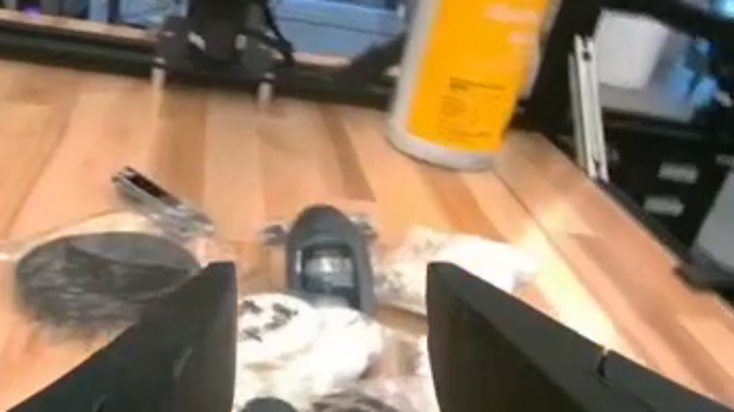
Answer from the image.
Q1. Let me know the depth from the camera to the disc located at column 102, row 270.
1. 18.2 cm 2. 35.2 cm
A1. 2.

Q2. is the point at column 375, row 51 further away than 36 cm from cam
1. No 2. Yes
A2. 2.

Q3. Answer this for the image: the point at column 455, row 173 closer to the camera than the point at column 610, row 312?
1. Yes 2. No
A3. 2.

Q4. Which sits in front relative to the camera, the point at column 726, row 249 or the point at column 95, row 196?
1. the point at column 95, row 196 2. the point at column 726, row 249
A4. 1.

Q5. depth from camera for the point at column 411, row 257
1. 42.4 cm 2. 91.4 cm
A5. 1.

